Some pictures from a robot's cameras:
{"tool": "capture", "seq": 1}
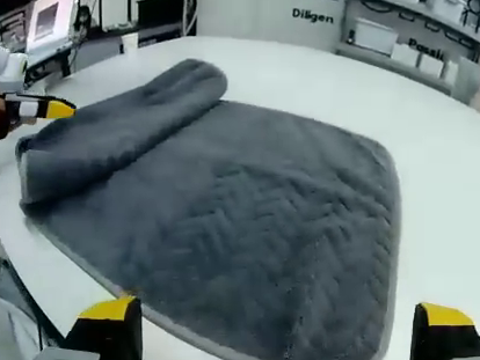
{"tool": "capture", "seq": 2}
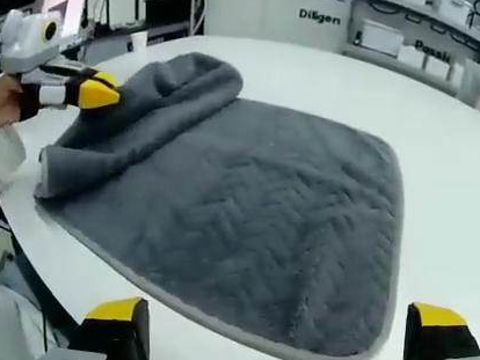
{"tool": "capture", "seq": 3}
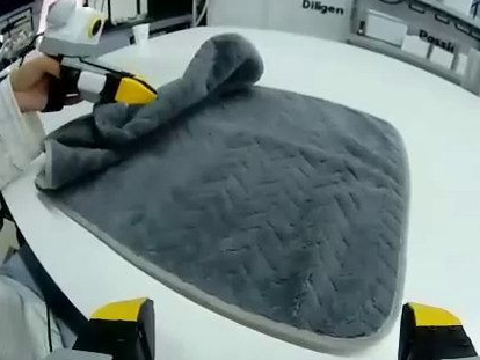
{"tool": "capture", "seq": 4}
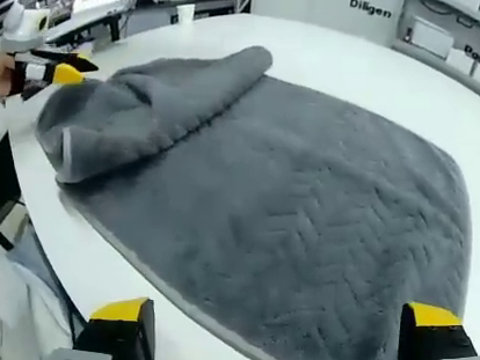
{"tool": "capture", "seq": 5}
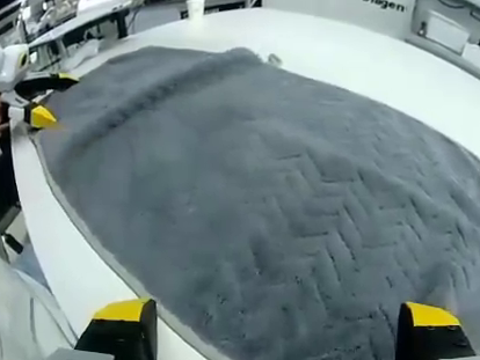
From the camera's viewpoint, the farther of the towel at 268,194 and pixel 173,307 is the towel at 268,194.
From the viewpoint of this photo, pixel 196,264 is 5.6 inches away.
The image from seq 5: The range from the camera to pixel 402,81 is 14.1 inches.
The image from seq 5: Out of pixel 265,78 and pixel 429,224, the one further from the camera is pixel 265,78.
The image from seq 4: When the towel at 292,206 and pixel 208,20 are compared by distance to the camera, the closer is the towel at 292,206.
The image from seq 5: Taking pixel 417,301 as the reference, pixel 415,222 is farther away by 1.6 inches.
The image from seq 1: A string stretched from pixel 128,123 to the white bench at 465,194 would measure 18.6 inches.
